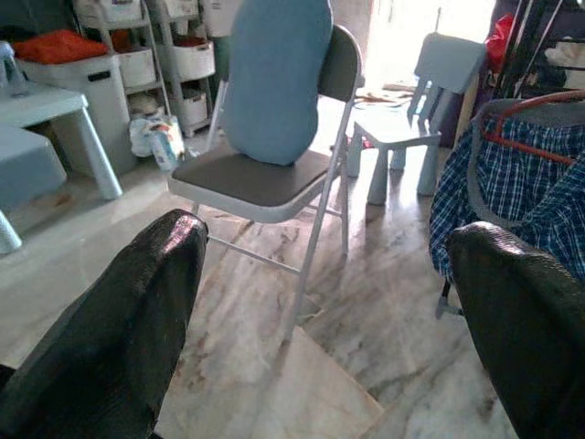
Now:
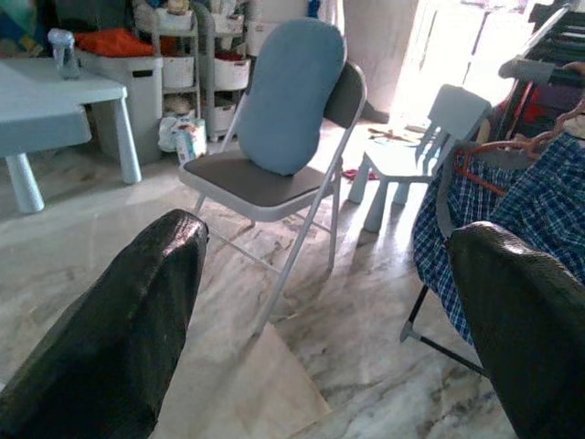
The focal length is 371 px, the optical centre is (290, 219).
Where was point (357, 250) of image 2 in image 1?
[367, 227]
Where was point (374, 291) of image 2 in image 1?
[396, 269]
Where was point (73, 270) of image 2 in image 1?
hidden
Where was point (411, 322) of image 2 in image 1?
[445, 297]
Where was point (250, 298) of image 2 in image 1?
[270, 302]
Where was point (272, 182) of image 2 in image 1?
[275, 175]
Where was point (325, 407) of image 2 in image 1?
[378, 407]
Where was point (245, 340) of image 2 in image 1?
[275, 350]
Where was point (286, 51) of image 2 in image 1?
[263, 24]
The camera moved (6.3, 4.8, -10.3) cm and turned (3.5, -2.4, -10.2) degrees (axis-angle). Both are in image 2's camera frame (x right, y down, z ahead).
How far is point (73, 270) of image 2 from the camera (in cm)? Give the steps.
In image 1: hidden, so can't triangulate
Estimated depth ~ 117.1 cm
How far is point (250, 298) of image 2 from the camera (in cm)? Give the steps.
In image 1: (270, 302)
Lens distortion: small
With the camera's turn undone = (270, 302) rotated by (-3.5, 2.4, 10.2) degrees = (269, 322)
Parallax in y = 322 - 298 = 24 px
Pixels from centre = 322 - 219 = 103 px
Depth = (focal length * move down - pixels from centre * move ahead) / parallax = (371 * 4.8 - 103 * (-10.3)) / 24 = (1780.8 - (-1060.9)) / 24 = 2841.7 / 24 = 118.4 cm
